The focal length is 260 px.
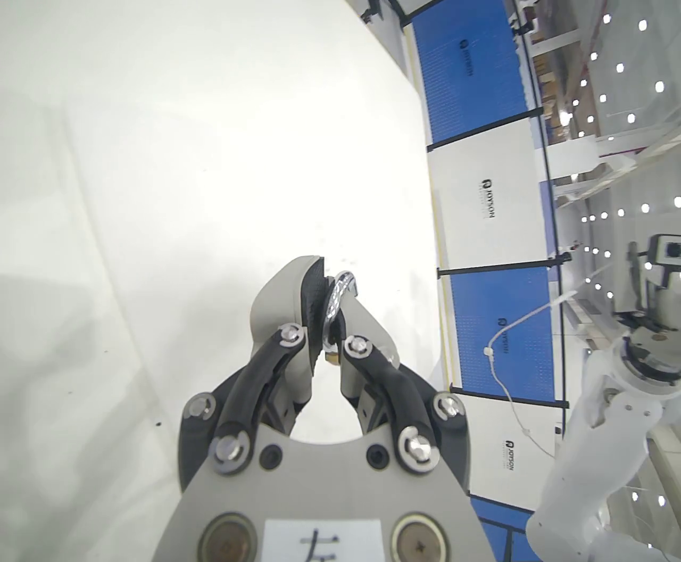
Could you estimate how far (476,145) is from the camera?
244.7cm

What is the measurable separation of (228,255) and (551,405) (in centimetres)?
348.8

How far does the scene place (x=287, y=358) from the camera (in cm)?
8.8

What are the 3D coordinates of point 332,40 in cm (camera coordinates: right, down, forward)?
(0.2, -26.1, 26.2)

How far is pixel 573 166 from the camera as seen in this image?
11.154 ft

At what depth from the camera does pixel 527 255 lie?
235.5 centimetres

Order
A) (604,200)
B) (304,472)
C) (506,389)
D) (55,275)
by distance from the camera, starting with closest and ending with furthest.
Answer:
(304,472) < (55,275) < (506,389) < (604,200)

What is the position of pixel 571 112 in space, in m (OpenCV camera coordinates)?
(3.963, -2.778, 3.796)

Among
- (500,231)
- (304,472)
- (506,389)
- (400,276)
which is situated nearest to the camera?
(304,472)

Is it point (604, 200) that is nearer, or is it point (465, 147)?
point (465, 147)

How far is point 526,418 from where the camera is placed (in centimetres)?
263.4

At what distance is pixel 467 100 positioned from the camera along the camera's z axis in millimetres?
2393

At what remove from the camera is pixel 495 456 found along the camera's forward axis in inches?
119.03

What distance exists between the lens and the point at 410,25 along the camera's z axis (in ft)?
8.271

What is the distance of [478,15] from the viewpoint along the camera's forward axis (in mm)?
2148

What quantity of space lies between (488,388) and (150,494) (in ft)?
11.563

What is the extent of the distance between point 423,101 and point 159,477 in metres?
3.404

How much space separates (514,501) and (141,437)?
4.626m

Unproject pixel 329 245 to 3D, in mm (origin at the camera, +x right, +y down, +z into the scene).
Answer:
(-1, -33, 240)

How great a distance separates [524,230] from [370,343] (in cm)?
292.8

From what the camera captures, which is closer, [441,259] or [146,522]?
[146,522]

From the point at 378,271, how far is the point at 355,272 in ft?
0.190

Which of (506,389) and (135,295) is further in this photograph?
(506,389)
